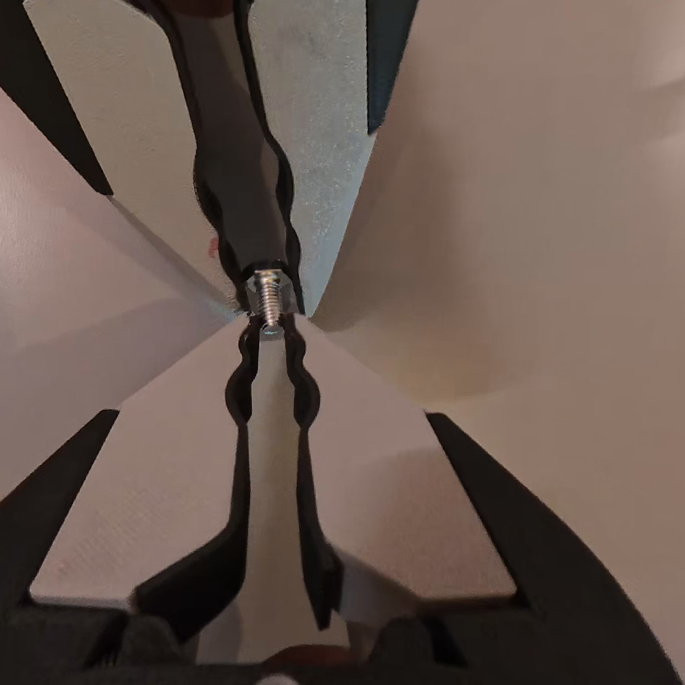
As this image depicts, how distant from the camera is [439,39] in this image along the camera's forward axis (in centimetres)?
20.5

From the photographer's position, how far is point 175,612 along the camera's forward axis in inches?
2.48

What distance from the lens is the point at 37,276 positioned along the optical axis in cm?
15.8

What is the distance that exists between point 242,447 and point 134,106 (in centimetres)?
7.9

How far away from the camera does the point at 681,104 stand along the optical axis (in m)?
0.235

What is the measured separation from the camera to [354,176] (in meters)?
0.131

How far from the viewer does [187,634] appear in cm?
6.8

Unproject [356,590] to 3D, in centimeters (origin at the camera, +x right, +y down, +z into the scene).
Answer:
(0.1, 3.5, 6.8)

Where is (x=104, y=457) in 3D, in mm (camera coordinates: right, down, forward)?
(-41, 20, 78)

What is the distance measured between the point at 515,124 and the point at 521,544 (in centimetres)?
18.5

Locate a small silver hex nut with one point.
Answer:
(270, 335)

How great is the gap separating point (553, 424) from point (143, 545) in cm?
18.4

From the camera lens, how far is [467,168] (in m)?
0.206

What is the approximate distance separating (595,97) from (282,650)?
250 mm

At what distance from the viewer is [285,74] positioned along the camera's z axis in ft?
0.361
